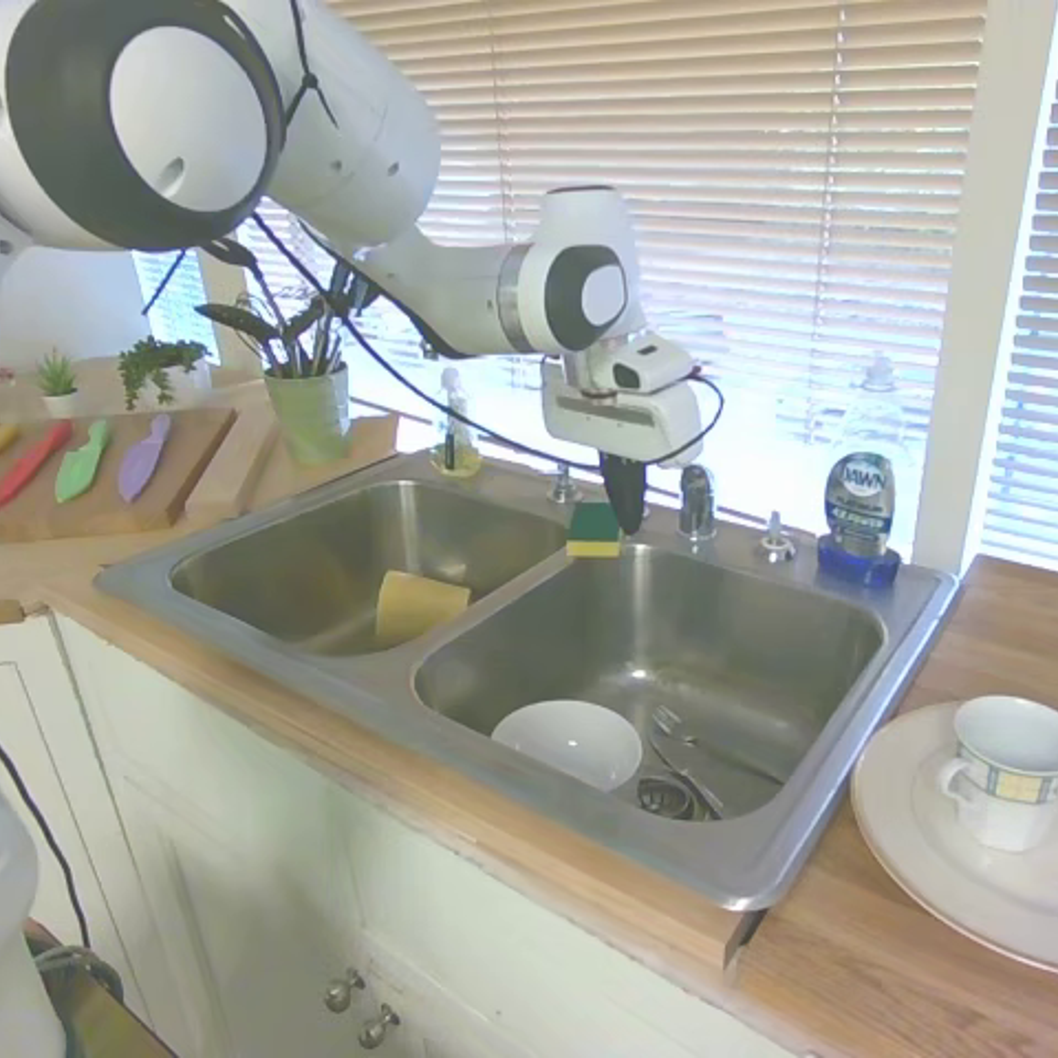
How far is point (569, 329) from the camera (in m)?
0.696
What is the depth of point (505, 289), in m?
0.695
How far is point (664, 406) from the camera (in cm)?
77.5
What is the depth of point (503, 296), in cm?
69.7
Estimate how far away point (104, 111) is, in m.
0.326
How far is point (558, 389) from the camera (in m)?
0.884
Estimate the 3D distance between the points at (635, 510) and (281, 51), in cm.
55.1
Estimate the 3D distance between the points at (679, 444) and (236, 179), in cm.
48.2
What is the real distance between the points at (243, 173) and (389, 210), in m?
0.155
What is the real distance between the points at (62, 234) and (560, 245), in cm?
38.5
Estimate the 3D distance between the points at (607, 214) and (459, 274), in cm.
13.7
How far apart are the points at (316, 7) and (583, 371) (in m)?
0.394
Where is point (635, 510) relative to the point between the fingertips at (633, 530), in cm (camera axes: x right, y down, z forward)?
0.1, -2.1, -2.2
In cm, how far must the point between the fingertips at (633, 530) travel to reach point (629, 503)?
4.4
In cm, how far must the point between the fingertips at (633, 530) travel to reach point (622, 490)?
5.5
